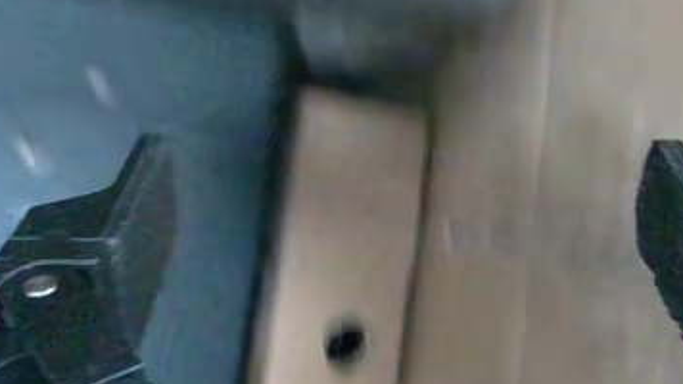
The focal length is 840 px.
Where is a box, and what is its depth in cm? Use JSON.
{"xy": [407, 212], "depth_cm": 34.2}
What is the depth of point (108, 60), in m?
0.32
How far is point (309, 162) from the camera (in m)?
0.33
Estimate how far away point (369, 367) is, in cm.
33.9
